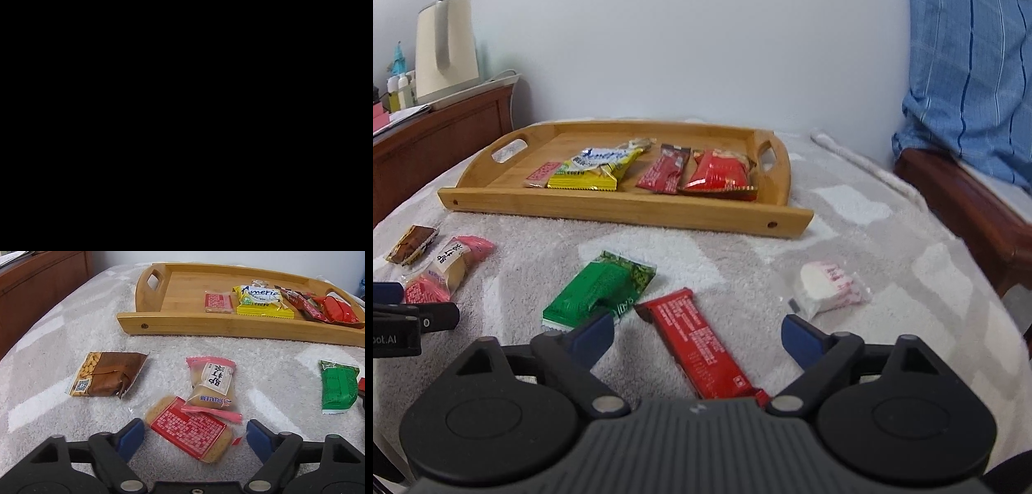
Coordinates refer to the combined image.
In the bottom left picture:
### is the red label at x=189, y=429 thinner than 7 centimeters across
Answer yes or no.
Yes.

### how long the red label at x=189, y=429 is (centimeters)?
4.6

### Which is further into the scene, the fluffy grey-and-white checked blanket at x=51, y=349 or the glossy brown peanut bar at x=108, y=377?
fluffy grey-and-white checked blanket

### How far away from the viewer does the red label at x=189, y=429 sit (centimeters)?
15.7

### How much is the distance from the red label at x=189, y=429 to the fluffy grey-and-white checked blanket at x=51, y=349 (centimeters)?
21.4

